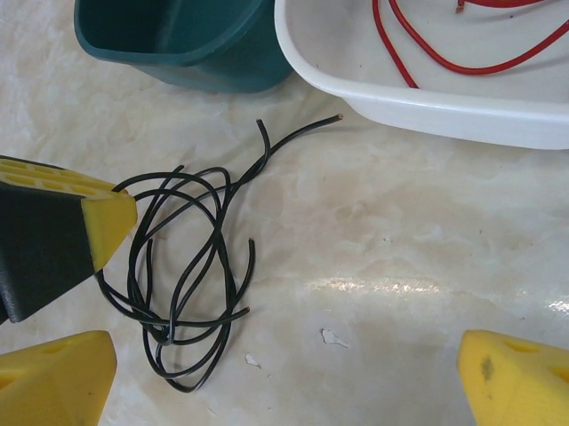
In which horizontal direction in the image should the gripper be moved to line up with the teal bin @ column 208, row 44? left
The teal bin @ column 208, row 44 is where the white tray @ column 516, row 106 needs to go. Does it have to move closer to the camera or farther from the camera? farther
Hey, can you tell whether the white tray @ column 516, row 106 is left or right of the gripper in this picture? right
